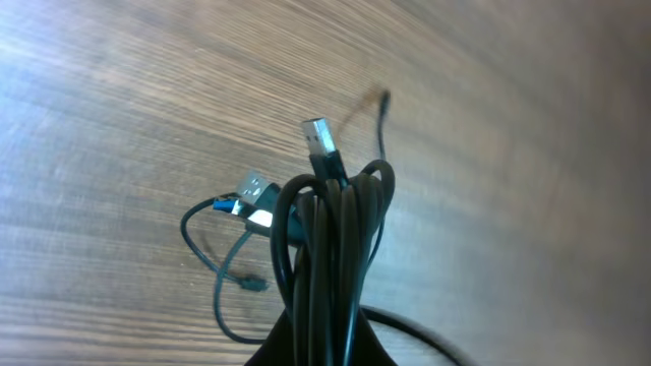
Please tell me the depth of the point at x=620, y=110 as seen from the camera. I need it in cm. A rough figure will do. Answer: 47 cm
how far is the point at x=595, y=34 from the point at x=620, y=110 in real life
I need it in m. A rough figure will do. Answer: 0.12 m
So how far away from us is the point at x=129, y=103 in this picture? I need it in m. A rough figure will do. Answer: 0.20 m
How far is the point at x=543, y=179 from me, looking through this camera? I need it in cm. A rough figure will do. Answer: 40 cm
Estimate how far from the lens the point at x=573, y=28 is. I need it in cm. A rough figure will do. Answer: 41 cm
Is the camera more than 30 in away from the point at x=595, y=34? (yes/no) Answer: no
